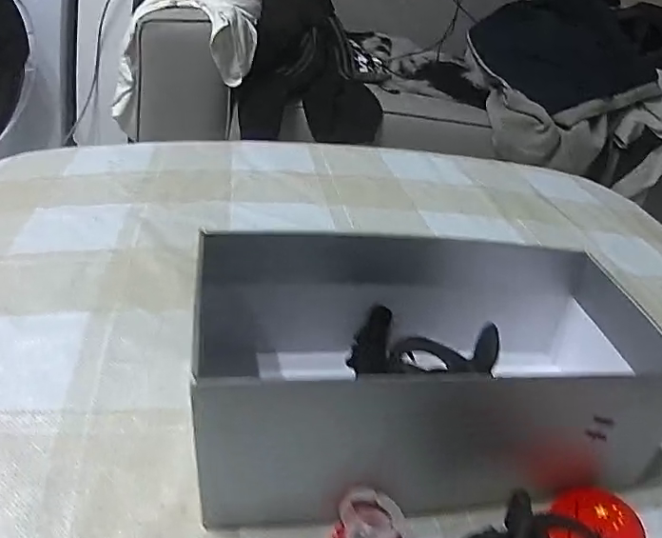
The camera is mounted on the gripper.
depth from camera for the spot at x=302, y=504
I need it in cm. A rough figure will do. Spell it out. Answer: eighteen centimetres
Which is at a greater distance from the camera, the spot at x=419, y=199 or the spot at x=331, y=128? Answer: the spot at x=331, y=128
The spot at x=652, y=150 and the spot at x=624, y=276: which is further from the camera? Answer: the spot at x=652, y=150
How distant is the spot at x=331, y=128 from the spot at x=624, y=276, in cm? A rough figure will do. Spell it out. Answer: eighty-one centimetres
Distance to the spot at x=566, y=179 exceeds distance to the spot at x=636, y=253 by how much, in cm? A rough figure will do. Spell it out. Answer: fifteen centimetres
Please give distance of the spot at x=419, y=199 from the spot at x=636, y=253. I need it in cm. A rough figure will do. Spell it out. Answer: nineteen centimetres
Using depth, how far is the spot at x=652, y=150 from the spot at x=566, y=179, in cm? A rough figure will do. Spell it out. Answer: eighty-six centimetres
